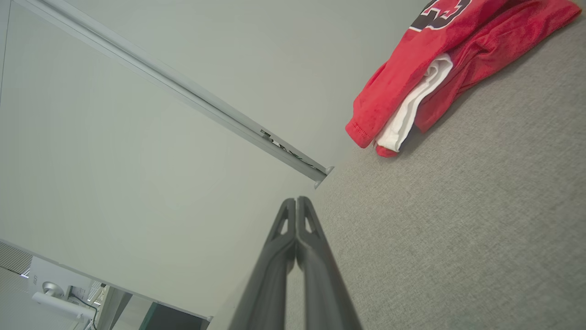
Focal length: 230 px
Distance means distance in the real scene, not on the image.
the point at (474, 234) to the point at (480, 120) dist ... 4.3 in
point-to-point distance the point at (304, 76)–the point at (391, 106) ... 18.4 in
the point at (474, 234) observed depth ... 6.0 in
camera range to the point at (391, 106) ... 9.7 in
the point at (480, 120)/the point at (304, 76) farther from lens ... the point at (304, 76)
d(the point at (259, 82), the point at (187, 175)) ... 16.1 in
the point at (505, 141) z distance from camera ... 6.6 in
